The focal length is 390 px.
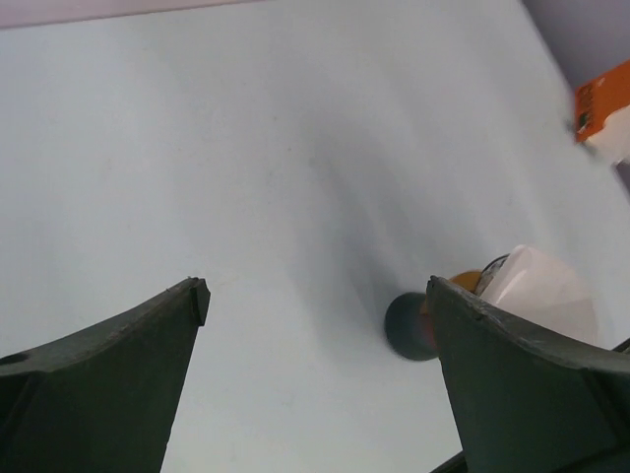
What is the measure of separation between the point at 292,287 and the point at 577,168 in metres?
0.569

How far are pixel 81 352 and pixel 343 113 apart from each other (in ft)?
1.781

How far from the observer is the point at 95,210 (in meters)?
0.443

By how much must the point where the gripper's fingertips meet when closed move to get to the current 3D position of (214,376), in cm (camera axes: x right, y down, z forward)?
(-11.6, 13.8, 28.5)

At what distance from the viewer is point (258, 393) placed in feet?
1.453

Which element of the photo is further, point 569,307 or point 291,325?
point 291,325

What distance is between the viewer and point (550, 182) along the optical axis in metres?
0.657

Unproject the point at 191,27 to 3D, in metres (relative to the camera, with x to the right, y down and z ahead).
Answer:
(-0.179, -0.299, 0.537)

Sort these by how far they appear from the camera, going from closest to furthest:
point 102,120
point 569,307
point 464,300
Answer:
point 464,300
point 569,307
point 102,120

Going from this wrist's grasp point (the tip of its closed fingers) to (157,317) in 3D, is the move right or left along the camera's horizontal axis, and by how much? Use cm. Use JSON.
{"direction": "left", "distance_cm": 4.3}

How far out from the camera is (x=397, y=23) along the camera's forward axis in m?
0.649

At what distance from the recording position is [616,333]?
0.615 meters

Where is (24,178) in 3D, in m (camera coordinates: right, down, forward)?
(-0.333, -0.068, 0.430)

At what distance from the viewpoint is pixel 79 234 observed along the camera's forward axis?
432 millimetres

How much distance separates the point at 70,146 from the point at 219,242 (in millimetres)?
208

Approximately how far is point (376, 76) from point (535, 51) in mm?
365

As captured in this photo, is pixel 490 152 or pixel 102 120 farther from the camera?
pixel 490 152

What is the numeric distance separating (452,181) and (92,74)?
20.55 inches

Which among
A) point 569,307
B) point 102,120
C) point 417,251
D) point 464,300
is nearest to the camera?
point 464,300

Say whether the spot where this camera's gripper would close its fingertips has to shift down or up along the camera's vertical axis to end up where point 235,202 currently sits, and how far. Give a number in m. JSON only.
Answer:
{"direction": "up", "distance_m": 0.065}

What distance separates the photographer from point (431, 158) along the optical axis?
597mm

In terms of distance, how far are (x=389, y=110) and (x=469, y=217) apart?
206 mm

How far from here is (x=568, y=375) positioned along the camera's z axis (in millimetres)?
66

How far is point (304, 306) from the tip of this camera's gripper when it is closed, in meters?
0.341

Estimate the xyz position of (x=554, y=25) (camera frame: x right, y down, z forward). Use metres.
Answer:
(0.478, -0.433, 0.771)

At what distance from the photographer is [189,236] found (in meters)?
0.466
